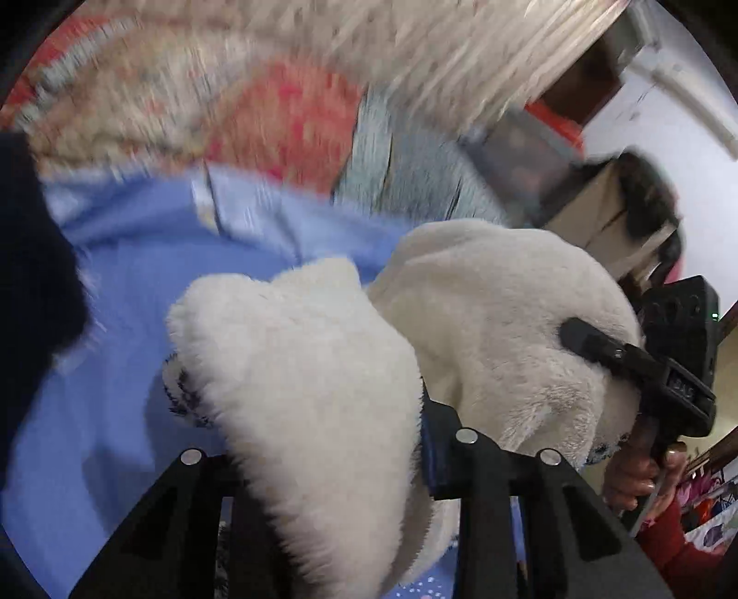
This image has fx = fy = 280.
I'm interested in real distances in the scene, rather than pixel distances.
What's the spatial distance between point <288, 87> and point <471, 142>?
120.0 cm
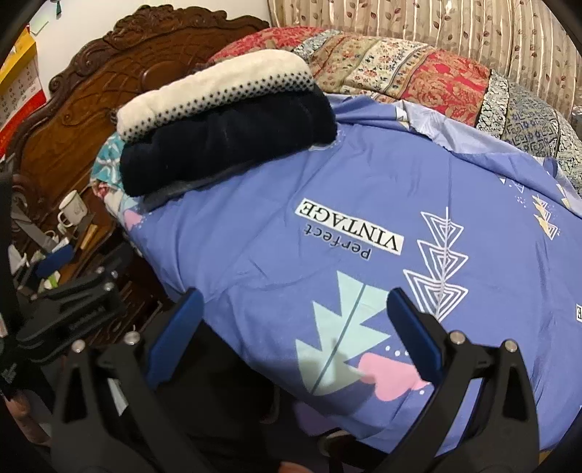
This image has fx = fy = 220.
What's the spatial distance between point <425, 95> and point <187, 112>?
60.9 cm
